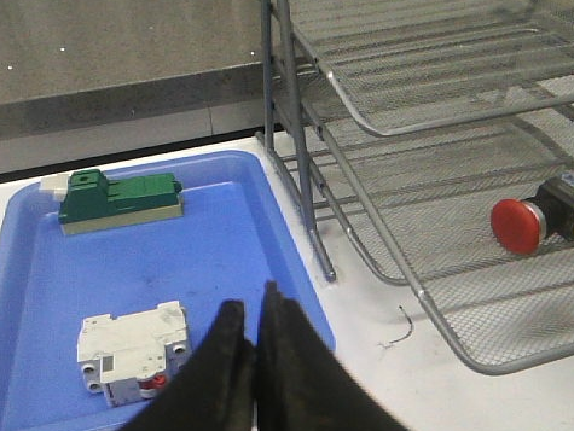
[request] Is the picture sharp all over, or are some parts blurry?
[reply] Most of it is fairly clear, but the dark shape at the bottom edge is blurry.
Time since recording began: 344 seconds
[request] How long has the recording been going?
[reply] 344 seconds
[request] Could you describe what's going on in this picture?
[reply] A blue tray on the left holds a green piece near the back and a white piece near the front. To the right is a metal mesh rack with a dark object with a round red end on one of its shelves. A dark, blurry shape pokes in from the bottom edge.
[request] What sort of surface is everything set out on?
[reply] It's a plain, pale, flat surface, like a white tabletop.
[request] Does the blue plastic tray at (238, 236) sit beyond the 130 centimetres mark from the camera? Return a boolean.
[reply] False
